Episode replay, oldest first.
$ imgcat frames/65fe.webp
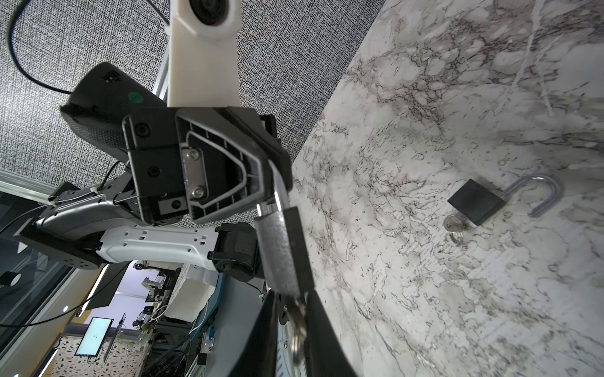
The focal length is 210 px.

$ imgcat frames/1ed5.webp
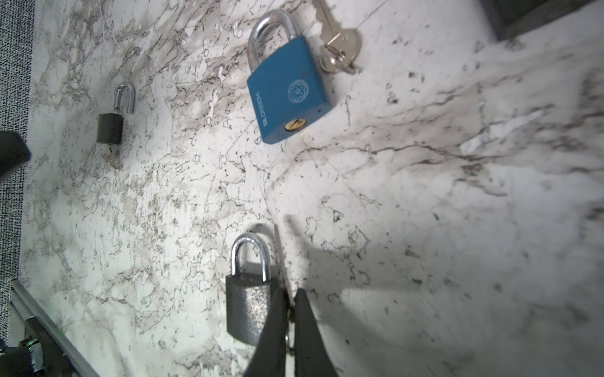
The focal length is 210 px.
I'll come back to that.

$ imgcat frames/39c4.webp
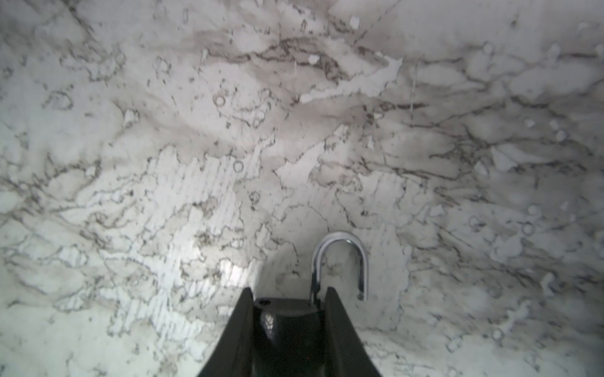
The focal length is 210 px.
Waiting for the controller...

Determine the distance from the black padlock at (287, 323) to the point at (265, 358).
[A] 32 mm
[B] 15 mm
B
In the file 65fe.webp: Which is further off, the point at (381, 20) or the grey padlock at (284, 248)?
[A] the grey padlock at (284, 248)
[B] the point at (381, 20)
B
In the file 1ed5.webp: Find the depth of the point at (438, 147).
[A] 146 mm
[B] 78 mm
B
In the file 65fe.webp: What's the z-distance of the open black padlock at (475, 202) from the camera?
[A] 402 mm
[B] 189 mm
B
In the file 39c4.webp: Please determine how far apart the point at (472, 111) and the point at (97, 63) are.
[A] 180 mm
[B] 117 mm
A
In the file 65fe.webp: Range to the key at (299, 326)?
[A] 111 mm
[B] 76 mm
B
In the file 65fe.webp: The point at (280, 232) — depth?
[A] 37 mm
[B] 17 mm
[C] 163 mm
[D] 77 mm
D
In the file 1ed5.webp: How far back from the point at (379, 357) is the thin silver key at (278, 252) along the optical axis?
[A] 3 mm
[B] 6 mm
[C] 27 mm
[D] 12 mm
C
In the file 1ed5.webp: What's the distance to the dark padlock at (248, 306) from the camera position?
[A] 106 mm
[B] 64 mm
A
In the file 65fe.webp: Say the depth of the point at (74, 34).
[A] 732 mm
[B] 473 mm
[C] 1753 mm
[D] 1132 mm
B
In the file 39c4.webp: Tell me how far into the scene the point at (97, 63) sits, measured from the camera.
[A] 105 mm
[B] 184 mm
A
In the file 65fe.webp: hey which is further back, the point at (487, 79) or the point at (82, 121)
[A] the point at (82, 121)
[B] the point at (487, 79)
B
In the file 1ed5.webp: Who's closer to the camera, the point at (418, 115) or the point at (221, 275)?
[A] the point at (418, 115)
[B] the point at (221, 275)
A
